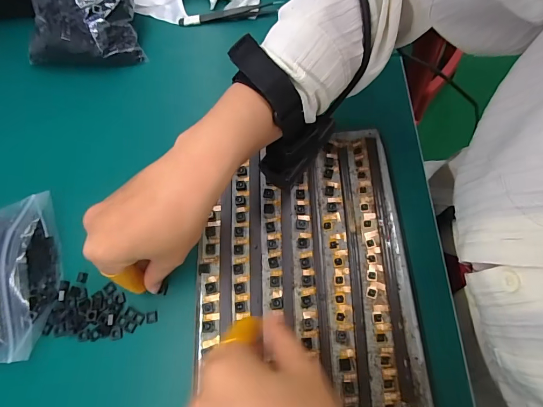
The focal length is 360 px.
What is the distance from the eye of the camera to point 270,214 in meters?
0.333

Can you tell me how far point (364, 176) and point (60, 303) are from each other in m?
0.294

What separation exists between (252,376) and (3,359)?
0.222 m

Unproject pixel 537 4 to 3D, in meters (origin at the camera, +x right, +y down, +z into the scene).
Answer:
(0.158, -0.119, 0.203)

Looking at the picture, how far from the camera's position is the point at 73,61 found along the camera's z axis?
40.6cm

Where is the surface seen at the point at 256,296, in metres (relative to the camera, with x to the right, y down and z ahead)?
(-0.012, 0.079, 0.308)

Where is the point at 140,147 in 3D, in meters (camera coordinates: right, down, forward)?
(-0.158, -0.068, 0.430)

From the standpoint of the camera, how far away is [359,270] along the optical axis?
308 mm

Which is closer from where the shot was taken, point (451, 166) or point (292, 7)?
point (292, 7)

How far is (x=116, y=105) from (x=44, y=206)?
0.500ft

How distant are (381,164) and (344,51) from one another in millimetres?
129

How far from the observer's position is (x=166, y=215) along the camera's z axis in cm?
23.4

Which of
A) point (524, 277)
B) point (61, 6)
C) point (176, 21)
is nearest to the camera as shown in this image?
point (524, 277)

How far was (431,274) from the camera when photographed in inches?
12.78

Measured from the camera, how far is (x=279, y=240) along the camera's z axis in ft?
1.064

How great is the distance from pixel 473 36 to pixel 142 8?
38.6 centimetres

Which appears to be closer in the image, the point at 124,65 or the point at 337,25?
the point at 337,25

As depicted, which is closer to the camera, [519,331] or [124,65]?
[519,331]

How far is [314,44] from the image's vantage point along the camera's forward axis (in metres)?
0.243

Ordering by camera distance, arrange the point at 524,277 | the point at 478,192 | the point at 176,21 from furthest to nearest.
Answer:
the point at 176,21 > the point at 478,192 > the point at 524,277

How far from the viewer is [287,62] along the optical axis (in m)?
0.242

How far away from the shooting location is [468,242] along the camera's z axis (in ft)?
0.787

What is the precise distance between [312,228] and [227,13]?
0.285 m
